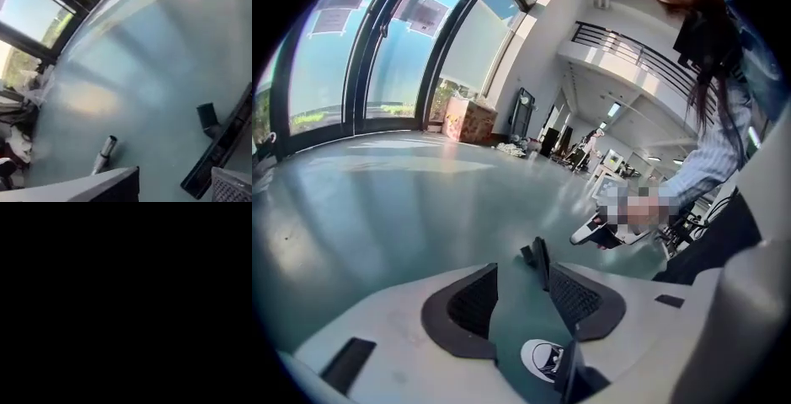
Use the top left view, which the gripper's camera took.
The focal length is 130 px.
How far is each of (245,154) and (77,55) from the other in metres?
1.32

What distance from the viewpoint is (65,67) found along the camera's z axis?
1360 millimetres

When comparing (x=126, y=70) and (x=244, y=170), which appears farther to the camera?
(x=126, y=70)

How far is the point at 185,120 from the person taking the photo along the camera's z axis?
30.9 centimetres

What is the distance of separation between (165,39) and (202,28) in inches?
5.68

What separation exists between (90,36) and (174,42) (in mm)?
915

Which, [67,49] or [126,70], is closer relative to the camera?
[126,70]

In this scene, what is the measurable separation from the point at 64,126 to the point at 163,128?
0.77m

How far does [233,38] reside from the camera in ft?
0.87

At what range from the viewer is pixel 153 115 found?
1.279ft

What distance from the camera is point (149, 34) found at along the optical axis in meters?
0.54

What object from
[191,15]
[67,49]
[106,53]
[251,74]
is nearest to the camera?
[251,74]

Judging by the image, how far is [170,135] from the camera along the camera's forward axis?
0.33 meters

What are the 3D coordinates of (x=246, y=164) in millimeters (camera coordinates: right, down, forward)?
(224, 130, 175)

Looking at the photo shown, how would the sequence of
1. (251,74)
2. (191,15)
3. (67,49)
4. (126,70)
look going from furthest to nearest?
(67,49)
(126,70)
(191,15)
(251,74)

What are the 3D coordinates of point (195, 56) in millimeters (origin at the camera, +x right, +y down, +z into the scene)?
(195, -134, 341)

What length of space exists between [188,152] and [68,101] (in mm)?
899

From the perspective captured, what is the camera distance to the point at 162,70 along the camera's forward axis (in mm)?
420

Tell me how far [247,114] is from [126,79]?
44.5 cm

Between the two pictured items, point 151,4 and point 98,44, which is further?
point 98,44

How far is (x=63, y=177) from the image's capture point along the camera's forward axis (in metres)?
0.76

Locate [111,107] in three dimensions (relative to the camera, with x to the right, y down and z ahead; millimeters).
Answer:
(-61, 27, 564)

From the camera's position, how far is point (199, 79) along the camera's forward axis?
1.023 feet
